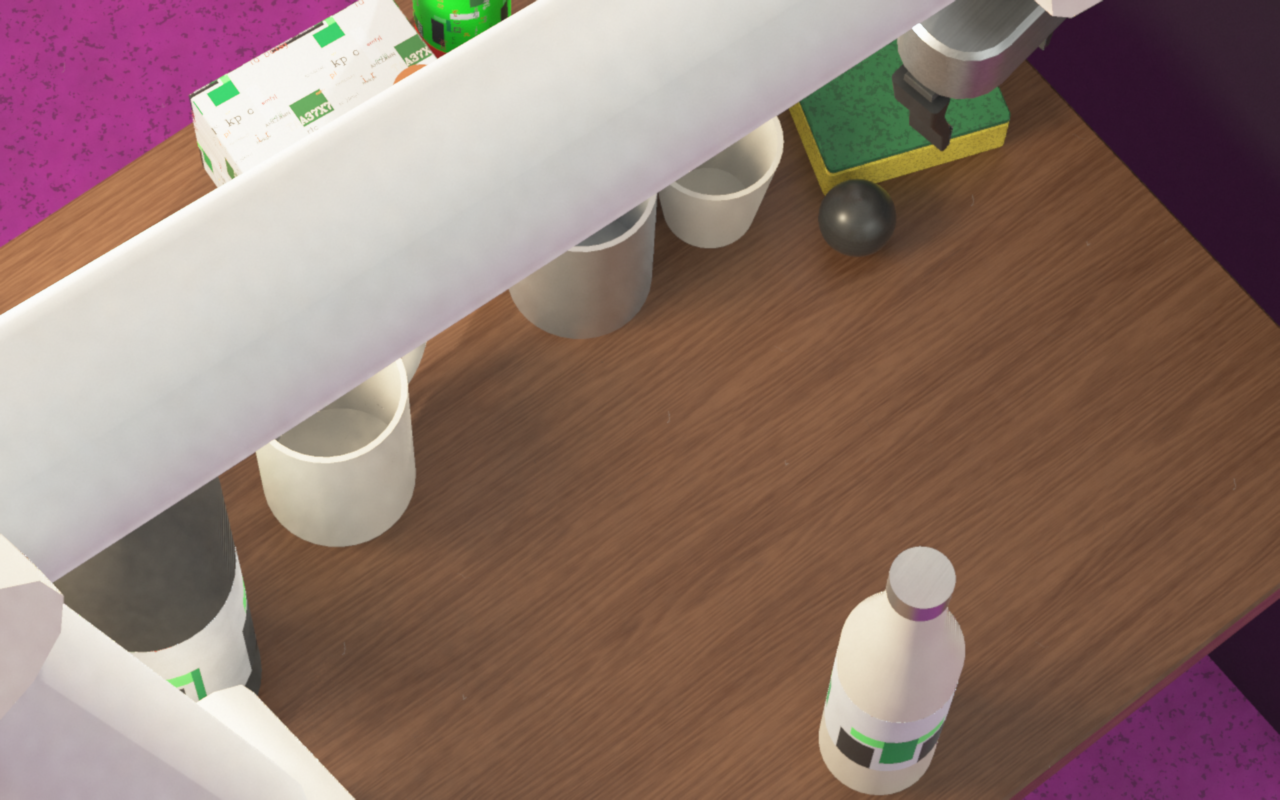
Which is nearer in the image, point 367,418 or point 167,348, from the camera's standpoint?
point 167,348

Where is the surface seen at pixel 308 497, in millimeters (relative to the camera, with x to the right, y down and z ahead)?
(-169, 50, 1701)

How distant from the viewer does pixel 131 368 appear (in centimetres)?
104.6

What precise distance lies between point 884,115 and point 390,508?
35.2cm

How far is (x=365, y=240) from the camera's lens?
1.10 meters

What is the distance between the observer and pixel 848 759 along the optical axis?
167.8cm

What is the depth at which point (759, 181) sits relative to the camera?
1.77 metres

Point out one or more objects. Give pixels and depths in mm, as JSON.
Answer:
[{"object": "ball", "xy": [857, 217], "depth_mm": 1802}]

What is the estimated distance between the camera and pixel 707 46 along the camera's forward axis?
46.40 inches

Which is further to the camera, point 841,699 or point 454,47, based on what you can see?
point 454,47

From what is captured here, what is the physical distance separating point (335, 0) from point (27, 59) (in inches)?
9.80

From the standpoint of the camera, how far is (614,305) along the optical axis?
1.79 metres

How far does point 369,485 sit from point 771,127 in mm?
295

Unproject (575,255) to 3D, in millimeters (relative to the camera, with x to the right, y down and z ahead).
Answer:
(-33, -74, 1721)

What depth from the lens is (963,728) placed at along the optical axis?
1727 mm

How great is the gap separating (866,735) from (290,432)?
0.36 metres

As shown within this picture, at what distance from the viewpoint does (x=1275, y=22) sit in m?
1.85

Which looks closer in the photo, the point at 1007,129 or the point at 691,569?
the point at 691,569
